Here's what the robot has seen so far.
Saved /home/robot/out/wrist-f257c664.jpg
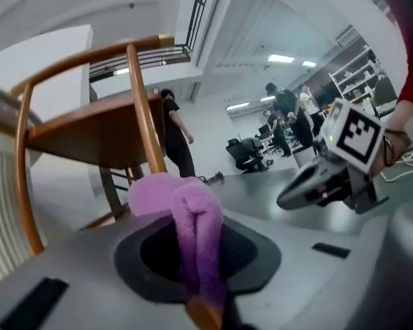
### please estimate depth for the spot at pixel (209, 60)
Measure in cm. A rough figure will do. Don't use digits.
One hundred eighty-nine centimetres.

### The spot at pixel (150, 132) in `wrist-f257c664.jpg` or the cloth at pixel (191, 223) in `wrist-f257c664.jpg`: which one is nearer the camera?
The cloth at pixel (191, 223) in `wrist-f257c664.jpg`.

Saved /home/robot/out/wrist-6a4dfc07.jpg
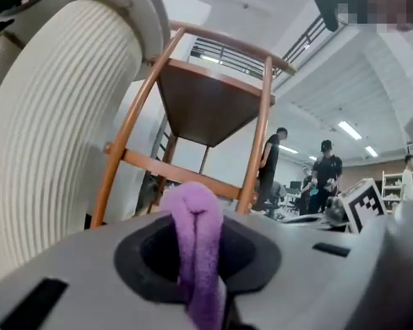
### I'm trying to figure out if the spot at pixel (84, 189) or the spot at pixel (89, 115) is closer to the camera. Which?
The spot at pixel (89, 115).

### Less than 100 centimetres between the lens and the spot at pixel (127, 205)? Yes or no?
Yes.

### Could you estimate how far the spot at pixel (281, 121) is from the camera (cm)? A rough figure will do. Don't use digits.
Three hundred twenty-three centimetres.

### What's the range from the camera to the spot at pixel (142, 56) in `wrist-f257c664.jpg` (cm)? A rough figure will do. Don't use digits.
One hundred ninety-seven centimetres.

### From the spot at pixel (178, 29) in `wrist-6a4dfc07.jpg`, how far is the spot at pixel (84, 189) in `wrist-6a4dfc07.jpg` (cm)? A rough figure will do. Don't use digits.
Forty-two centimetres.

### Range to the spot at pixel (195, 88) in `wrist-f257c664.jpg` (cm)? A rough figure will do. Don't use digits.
Two hundred eighty-eight centimetres.

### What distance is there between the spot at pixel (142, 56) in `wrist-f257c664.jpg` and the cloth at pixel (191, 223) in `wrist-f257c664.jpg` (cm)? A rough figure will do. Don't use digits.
Three hundred thirty-three centimetres.

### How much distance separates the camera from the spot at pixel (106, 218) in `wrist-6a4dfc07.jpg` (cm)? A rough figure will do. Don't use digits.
Forty-six centimetres.

